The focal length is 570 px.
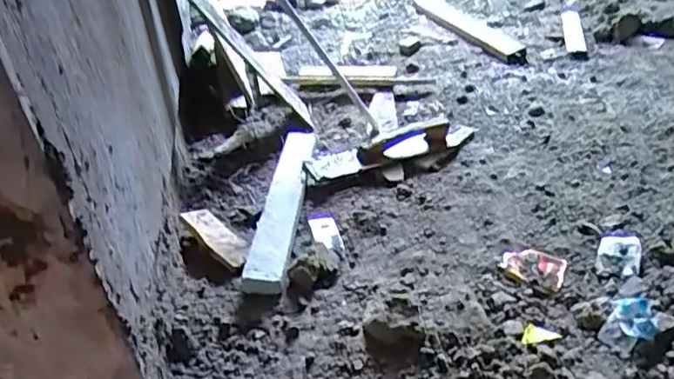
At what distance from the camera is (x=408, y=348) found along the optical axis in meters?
0.92

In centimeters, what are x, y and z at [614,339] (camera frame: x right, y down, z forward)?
(44.5, 24.1, 91.6)

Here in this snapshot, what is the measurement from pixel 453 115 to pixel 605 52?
667mm

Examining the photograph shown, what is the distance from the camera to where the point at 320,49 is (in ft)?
6.75

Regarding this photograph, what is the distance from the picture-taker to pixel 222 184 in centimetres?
143.6

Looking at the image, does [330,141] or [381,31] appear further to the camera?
[381,31]

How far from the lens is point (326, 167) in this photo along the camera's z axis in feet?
4.54

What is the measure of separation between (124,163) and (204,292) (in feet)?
1.05

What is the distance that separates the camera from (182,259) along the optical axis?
1179mm

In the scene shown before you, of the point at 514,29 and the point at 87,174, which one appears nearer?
the point at 87,174

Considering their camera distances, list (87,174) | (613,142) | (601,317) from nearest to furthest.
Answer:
(87,174), (601,317), (613,142)

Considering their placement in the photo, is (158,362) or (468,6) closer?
(158,362)

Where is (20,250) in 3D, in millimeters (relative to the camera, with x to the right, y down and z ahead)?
(-257, 50, 464)

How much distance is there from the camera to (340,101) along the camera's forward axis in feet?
5.54

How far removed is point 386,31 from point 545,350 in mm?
1497

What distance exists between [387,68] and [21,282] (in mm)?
1554

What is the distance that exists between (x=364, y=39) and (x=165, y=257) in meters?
1.32

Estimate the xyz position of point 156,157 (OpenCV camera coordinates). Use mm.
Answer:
(-357, -63, 1129)

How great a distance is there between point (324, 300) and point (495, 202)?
46.0 cm

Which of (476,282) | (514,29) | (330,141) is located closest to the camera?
(476,282)

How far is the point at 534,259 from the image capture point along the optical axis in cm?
107.6

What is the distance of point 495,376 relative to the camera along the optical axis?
0.88 metres

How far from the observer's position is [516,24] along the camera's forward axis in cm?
213.0
